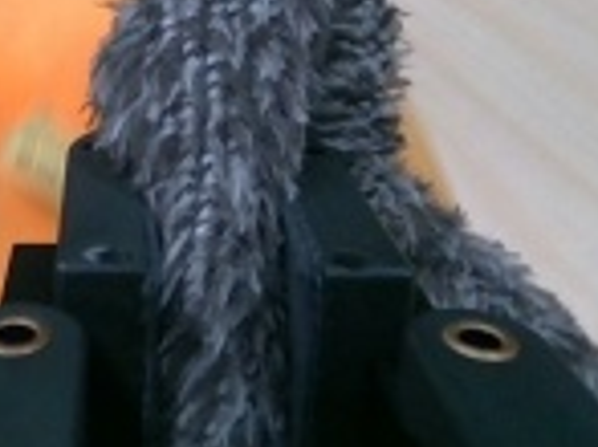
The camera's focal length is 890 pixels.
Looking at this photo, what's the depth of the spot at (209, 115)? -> Roughly 3.3 in
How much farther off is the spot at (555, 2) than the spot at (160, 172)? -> Roughly 10.2 in
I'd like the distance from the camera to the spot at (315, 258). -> Roughly 2.9 in
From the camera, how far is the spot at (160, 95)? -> Roughly 3.3 in
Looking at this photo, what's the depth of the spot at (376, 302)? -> Roughly 2.9 in
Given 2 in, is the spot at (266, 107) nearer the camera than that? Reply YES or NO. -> NO
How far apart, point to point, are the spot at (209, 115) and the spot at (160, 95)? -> Roughly 0.2 in
